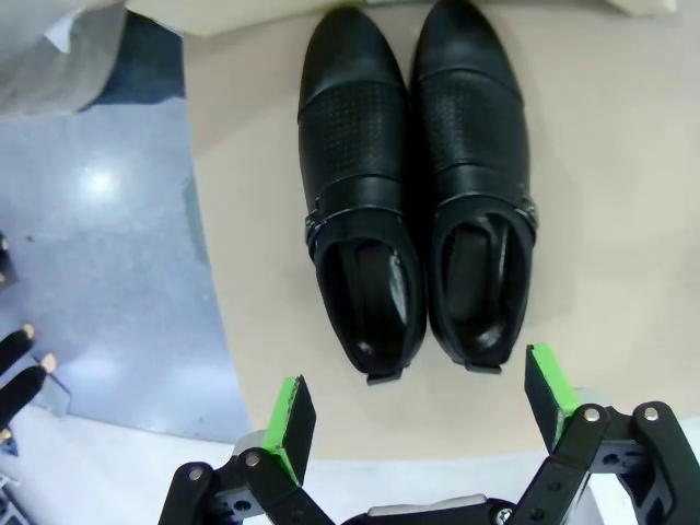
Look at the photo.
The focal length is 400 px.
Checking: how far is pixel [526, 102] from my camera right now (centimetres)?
Around 28.7 cm
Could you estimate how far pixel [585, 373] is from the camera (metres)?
Around 0.356 m
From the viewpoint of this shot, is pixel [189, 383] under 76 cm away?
No
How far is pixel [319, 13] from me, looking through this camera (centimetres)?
Around 28.1 cm
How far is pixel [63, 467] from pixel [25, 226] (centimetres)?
Around 176.2 cm
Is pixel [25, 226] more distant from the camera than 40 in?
Yes
